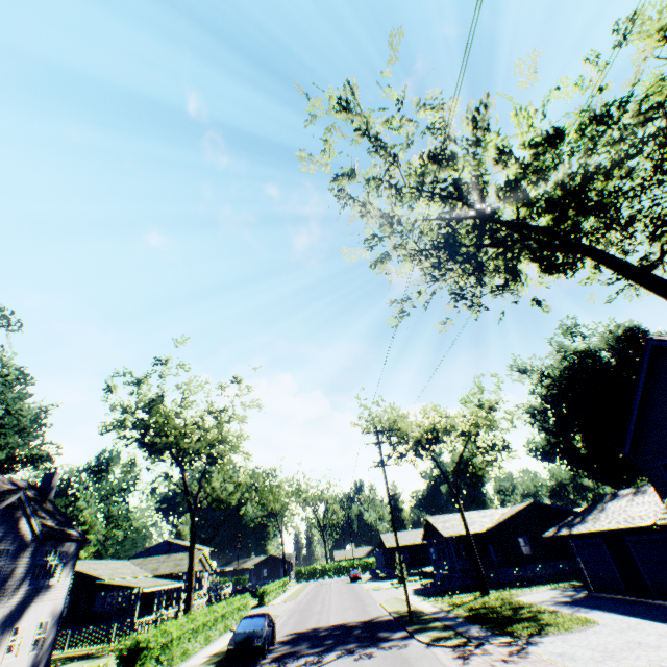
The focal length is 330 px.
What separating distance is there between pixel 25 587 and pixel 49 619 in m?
3.46

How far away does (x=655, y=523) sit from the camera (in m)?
17.8

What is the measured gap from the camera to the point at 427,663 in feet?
42.4

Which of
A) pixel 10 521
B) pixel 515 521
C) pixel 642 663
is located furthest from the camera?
pixel 515 521

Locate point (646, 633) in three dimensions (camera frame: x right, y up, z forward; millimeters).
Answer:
(12413, -11876, 13219)

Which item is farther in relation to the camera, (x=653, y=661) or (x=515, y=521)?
(x=515, y=521)

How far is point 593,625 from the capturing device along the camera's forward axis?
49.5 feet

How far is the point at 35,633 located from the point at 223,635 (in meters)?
11.4

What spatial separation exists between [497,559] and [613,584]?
54.3ft

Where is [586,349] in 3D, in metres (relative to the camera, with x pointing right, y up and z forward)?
(35.17, -2.25, 46.41)

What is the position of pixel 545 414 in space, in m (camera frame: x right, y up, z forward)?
(28.40, -10.82, 44.66)

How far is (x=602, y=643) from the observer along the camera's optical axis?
12.7m

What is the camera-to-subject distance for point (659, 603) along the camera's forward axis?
683 inches

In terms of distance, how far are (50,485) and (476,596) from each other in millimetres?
35659

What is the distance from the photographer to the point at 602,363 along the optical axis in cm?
4475

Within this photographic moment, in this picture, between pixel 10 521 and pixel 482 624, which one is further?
pixel 10 521

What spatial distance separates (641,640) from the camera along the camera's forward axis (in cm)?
1250

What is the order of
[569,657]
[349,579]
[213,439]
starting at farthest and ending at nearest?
[349,579] → [213,439] → [569,657]

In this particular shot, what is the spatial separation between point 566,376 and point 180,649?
5023 centimetres

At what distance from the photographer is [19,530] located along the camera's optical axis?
20.0 meters

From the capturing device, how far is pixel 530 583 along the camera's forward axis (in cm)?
3039

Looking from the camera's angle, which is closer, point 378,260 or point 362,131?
point 362,131

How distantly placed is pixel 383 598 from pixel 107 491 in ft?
231
